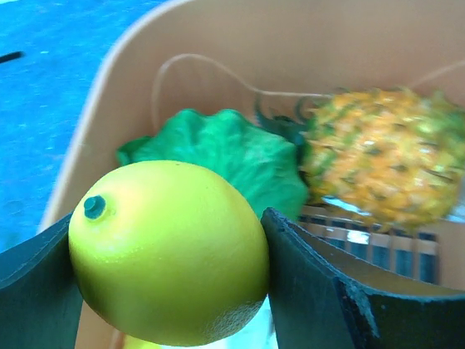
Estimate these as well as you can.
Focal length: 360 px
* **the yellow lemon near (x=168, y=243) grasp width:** 6.2 cm
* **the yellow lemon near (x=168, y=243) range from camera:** 9.6 cm
